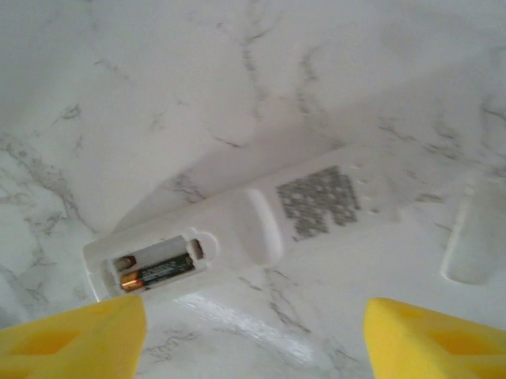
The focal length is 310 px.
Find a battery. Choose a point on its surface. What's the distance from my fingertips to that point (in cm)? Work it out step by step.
Where the fingertips would meet: pixel (254, 312), depth ≈ 9.3 cm
Battery: pixel (168, 268), depth ≈ 17.7 cm
Forward = object depth − fingertip depth = 17.7 − 9.3 = 8.4 cm
Right of the fingertips ≈ -4.9 cm
Down from the fingertips ≈ 0.8 cm
Distance = √(forward² + right² + down²) = √(8.4² + (-4.9)² + 0.8²) = 9.8 cm
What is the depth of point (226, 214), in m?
0.171
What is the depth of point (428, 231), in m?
0.178
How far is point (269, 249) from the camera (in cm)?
17.0
